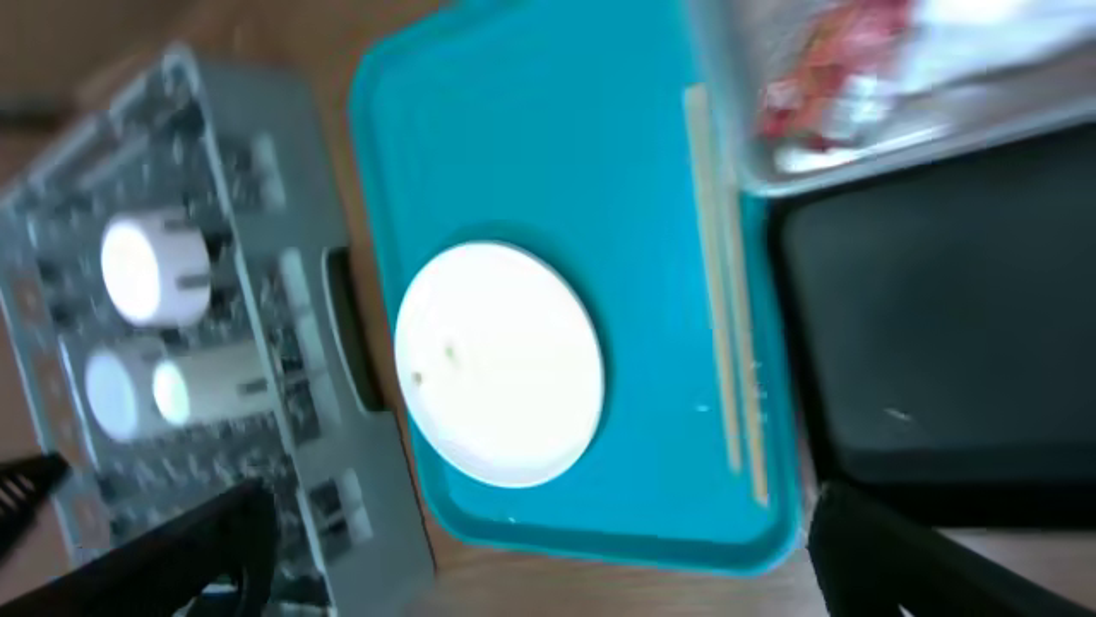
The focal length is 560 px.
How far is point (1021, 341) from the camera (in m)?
0.275
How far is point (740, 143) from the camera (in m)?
0.329
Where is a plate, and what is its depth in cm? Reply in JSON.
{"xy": [500, 364], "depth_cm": 43.2}
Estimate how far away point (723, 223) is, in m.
0.338
